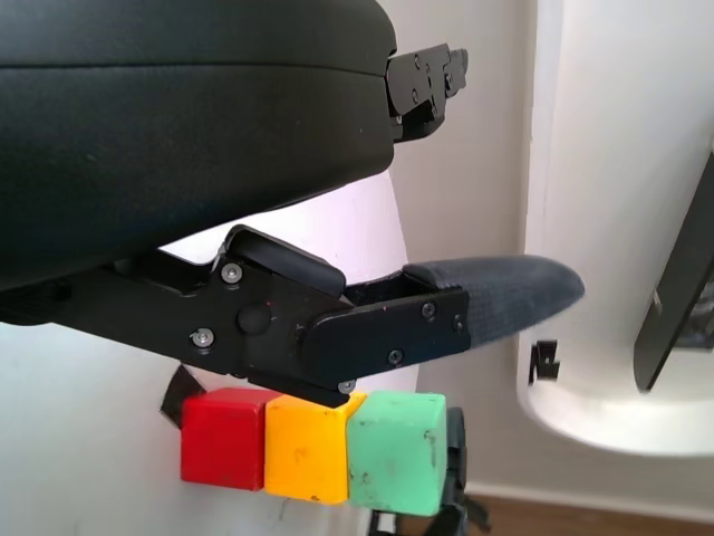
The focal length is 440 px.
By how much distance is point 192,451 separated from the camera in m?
0.24
